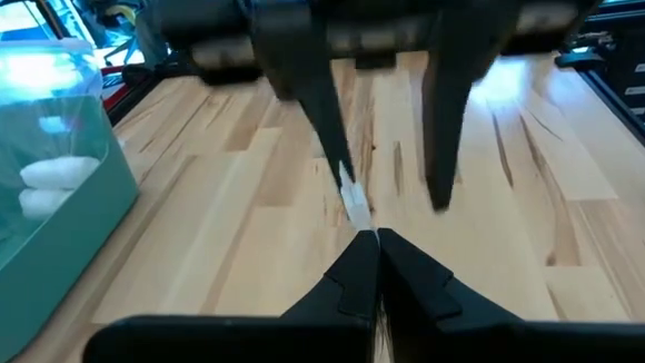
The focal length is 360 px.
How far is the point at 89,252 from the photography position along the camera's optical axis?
0.362m

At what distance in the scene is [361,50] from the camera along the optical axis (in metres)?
0.168

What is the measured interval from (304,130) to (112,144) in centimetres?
22.8

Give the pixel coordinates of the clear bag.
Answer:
(354, 207)

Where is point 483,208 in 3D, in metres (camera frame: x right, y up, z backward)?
(0.152, -0.026, -0.334)

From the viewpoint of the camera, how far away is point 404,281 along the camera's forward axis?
0.070m

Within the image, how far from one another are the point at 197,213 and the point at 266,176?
0.289ft

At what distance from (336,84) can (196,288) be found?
0.395 m

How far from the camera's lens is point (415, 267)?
0.076m

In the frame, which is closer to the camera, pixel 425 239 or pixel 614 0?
pixel 425 239

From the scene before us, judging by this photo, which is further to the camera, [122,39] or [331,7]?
[122,39]

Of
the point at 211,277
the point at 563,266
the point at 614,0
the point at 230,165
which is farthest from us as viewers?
the point at 614,0

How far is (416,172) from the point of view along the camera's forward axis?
1.285ft

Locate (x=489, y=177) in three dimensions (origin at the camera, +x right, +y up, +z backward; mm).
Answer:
(172, 4, -364)

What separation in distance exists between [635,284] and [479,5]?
0.246m

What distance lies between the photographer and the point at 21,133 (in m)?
0.395

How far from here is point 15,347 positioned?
0.294 m

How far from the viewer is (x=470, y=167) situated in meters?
0.381
